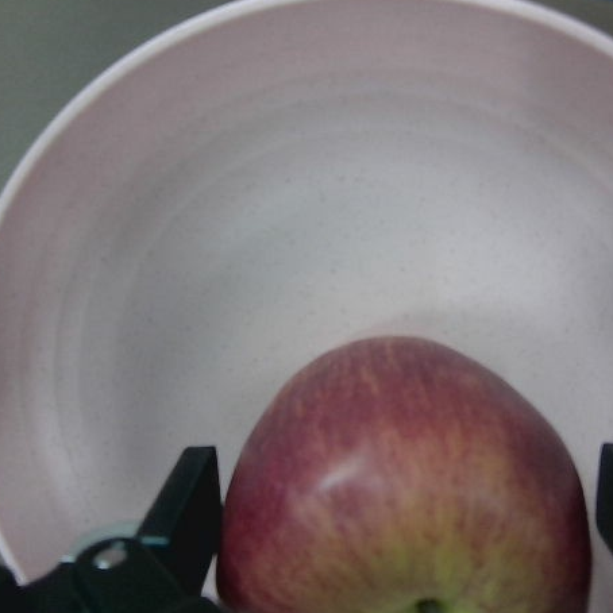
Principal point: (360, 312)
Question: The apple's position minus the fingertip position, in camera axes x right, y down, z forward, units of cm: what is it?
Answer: -0.4, -0.7, -5.6

